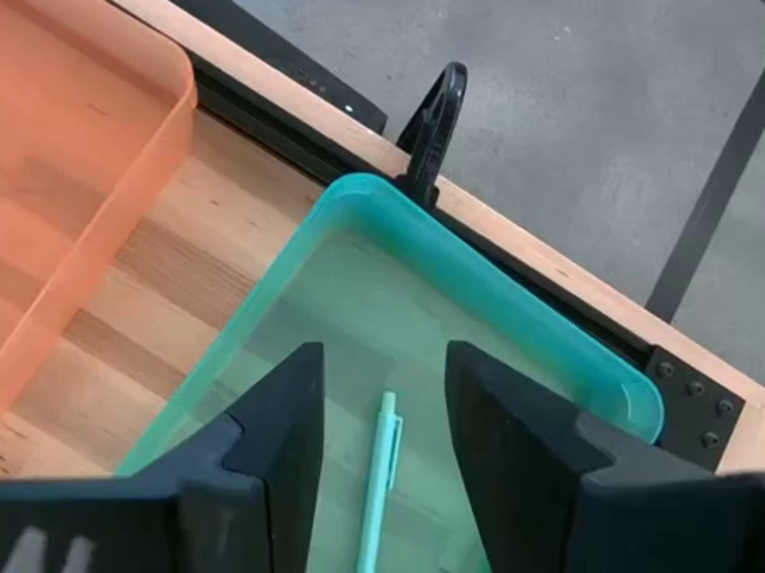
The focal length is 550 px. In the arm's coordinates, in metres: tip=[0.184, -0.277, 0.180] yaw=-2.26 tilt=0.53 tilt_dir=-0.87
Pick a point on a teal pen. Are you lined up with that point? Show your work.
Teal pen: pixel (379, 471)
Spot straight below the gripper: (322, 362)
Gap right in the picture ≈ 0.031 m
Gap up in the picture ≈ -0.056 m
Picture right, in the arm's axes = (cos(yaw), sin(yaw)) = (cos(-2.26), sin(-2.26)) = (-0.636, -0.772)
Picture up, in the arm's axes = (-sin(yaw), cos(yaw)) = (0.772, -0.636)
Move = gap right · picture right + gap up · picture up = 0.031 · (-0.636, -0.772) + (-0.056) · (0.772, -0.636) = (-0.063, 0.012) m
Goal = tip + move = (0.184, -0.277) + (-0.063, 0.012) = (0.121, -0.265) m
Length of the move = √((-0.063)² + 0.012²) = 0.064 m
Lined up (within 0.02 m)? 0.064 ≥ 0.02, so no
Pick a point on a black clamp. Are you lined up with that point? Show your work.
Black clamp: pixel (432, 118)
Spot straight below the gripper: (322, 362)
Gap right in the picture ≈ 0.056 m
Gap up in the picture ≈ 0.127 m
Picture right, in the arm's axes = (cos(yaw), sin(yaw)) = (cos(-2.26), sin(-2.26)) = (-0.636, -0.772)
Picture up, in the arm's axes = (-sin(yaw), cos(yaw)) = (0.772, -0.636)
Move = gap right · picture right + gap up · picture up = 0.056 · (-0.636, -0.772) + 0.127 · (0.772, -0.636) = (0.062, -0.124) m
Goal = tip + move = (0.184, -0.277) + (0.062, -0.124) = (0.246, -0.401) m
Length of the move = √(0.062² + (-0.124)²) = 0.139 m
Lined up (within 0.02 m)? 0.139 ≥ 0.02, so no
